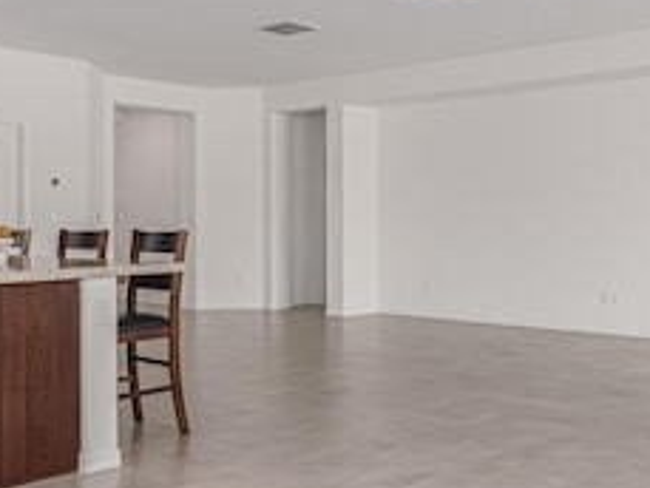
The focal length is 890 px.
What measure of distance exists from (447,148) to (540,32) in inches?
90.7

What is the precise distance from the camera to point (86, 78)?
888 cm

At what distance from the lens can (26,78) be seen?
8.35m

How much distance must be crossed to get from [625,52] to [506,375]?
3.16 metres

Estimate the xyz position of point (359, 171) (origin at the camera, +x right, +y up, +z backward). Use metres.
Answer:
(0.38, 0.85, -10.21)

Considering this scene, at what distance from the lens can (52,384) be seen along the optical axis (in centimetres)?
384

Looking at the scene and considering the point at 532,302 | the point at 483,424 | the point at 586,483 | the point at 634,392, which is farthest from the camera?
the point at 532,302

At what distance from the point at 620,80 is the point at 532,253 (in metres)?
1.91

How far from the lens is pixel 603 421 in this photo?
503cm

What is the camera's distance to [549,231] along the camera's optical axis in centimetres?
894

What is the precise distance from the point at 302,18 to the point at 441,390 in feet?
10.3

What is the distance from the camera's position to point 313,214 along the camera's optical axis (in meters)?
11.5

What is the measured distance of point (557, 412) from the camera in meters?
5.24

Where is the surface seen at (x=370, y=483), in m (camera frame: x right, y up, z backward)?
(0.19, -1.01, -3.81)

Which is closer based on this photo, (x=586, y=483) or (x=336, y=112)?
(x=586, y=483)

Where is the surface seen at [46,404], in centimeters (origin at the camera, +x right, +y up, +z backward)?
(-120, -69, -382)

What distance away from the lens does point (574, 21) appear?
720 cm

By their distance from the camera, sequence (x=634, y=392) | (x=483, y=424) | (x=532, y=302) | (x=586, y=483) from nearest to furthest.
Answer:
(x=586, y=483) < (x=483, y=424) < (x=634, y=392) < (x=532, y=302)

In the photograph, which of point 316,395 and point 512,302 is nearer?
point 316,395

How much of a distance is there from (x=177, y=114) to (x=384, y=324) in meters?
3.82

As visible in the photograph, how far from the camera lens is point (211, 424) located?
4894 mm

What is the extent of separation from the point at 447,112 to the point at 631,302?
284 centimetres

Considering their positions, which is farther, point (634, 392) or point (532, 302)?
point (532, 302)
